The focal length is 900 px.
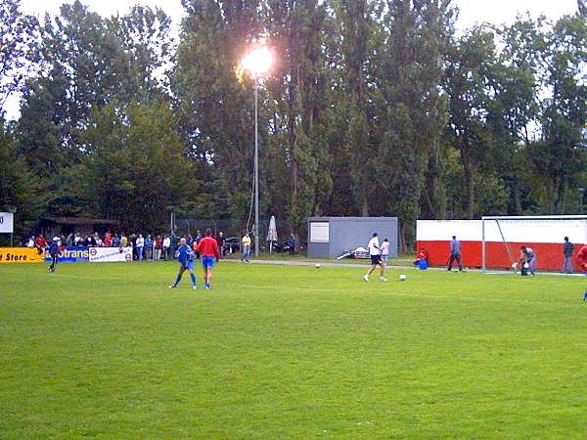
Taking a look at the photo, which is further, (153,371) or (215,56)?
(215,56)

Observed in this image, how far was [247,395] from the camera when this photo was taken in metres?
10.8

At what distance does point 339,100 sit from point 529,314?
46.2 meters

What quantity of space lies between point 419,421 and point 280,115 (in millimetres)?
53448

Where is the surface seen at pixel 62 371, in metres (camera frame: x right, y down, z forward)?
(-3.21, 2.09, 12.41)

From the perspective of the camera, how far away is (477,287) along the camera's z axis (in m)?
29.9

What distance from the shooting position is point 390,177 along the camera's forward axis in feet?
206

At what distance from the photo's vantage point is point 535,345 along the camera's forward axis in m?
14.8

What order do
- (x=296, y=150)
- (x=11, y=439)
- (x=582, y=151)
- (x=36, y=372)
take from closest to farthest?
(x=11, y=439) → (x=36, y=372) → (x=296, y=150) → (x=582, y=151)

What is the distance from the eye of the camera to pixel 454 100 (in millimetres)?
75062

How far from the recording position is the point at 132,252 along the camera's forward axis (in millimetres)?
58531

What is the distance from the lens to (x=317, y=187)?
63.2 m

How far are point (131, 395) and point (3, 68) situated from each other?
236 feet

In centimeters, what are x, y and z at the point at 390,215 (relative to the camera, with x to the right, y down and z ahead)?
(707, -32, 6506)

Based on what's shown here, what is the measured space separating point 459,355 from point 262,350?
10.2 feet

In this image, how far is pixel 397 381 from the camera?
11.5 m

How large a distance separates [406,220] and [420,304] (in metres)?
40.9

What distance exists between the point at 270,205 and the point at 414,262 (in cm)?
1658

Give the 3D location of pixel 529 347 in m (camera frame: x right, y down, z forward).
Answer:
(3.85, 2.08, 14.57)

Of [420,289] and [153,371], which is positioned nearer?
[153,371]

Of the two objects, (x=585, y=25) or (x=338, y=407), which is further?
(x=585, y=25)

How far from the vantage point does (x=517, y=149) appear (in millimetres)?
76688

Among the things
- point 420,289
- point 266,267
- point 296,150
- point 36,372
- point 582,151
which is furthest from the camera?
point 582,151
